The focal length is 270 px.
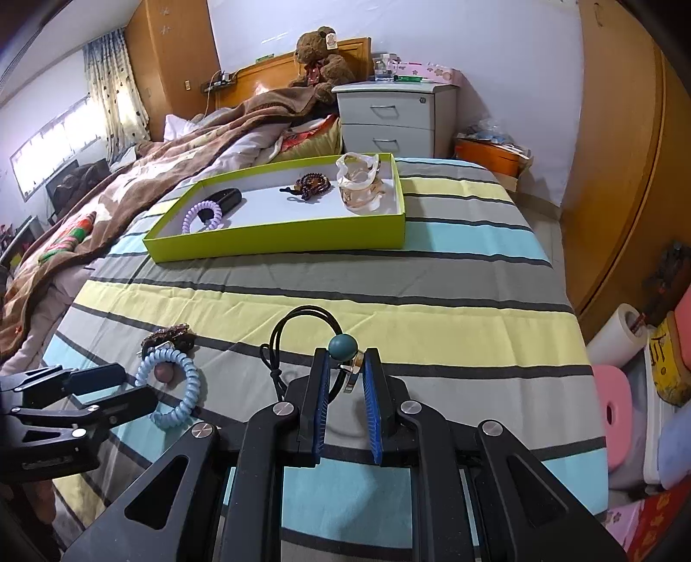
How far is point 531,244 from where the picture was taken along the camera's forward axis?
0.660ft

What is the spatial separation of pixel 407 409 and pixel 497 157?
3.863ft

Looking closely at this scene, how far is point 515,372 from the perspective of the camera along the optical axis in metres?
0.129

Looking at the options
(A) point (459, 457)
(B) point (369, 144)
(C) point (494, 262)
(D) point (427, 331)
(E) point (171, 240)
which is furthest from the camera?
(B) point (369, 144)

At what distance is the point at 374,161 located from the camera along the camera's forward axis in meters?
0.251

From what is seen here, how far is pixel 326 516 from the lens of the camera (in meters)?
0.094

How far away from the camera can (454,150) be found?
3.251ft

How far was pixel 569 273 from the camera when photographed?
2.345 feet

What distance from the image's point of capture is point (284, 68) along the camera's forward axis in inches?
47.84

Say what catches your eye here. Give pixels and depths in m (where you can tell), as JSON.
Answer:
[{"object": "green tray", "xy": [277, 239], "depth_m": 0.217}, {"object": "teal bead", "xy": [343, 345], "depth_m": 0.111}, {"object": "black cord hair tie", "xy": [302, 315]}]

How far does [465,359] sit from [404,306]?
0.055 m

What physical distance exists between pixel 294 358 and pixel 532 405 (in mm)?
148

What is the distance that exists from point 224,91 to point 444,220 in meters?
2.262

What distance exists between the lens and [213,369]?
0.158 meters

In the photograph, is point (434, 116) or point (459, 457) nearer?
point (459, 457)

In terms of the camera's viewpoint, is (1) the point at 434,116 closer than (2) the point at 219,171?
No

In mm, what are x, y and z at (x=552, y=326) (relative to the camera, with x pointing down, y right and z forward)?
(25, 147, 144)

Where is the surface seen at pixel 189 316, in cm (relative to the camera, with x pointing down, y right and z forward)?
(2.1, -12.7, 19.3)
